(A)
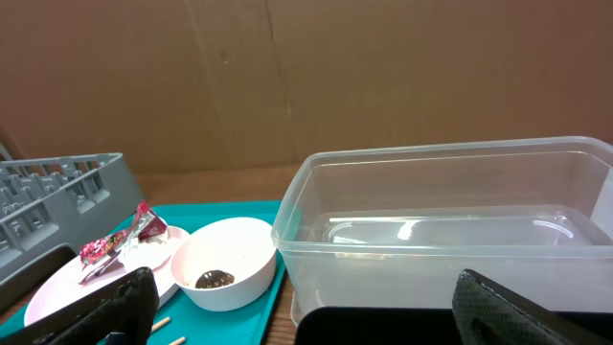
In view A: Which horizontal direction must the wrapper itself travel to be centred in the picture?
right
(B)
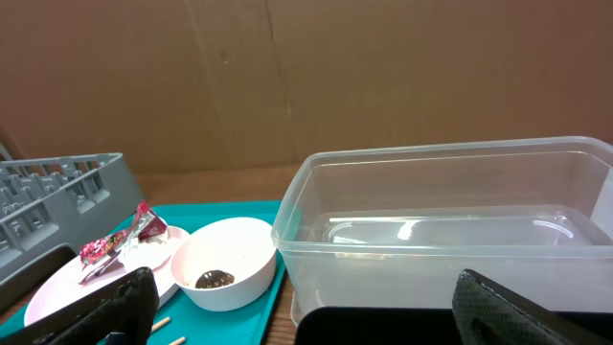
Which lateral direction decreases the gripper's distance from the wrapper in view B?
left
